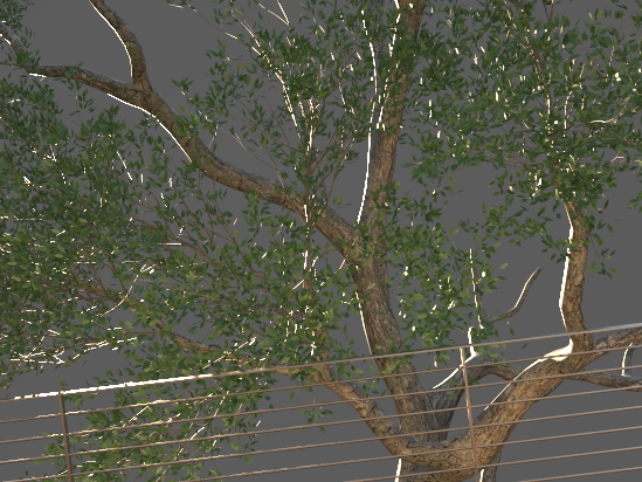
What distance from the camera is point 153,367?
7464 mm

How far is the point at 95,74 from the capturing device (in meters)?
11.4

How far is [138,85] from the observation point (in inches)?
445

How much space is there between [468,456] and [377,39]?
5478 mm

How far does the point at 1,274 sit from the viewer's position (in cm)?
910

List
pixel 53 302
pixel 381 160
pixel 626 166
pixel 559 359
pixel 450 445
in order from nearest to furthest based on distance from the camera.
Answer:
pixel 626 166, pixel 53 302, pixel 559 359, pixel 450 445, pixel 381 160

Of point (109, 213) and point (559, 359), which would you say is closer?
point (109, 213)

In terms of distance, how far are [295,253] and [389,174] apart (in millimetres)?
4952

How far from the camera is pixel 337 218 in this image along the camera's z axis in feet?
40.3

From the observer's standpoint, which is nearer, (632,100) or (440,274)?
(632,100)

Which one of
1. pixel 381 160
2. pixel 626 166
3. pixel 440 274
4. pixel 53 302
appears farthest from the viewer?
pixel 381 160

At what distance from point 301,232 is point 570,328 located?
3.38 meters

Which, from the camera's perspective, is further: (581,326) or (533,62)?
(581,326)

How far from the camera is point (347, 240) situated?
12332mm

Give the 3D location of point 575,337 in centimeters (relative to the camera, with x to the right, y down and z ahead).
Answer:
(240, 91, 963)

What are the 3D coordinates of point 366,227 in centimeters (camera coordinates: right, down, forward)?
(32, -10, 729)

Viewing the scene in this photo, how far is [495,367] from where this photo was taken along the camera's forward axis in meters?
13.3

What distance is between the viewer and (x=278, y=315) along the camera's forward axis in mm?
7038

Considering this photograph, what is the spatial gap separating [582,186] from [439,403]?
639 cm

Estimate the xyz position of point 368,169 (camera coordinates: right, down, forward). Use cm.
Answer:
(58, -87, 1243)

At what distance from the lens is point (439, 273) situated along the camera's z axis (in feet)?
23.6

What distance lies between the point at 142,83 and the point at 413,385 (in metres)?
4.69

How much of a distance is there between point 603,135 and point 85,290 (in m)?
5.12
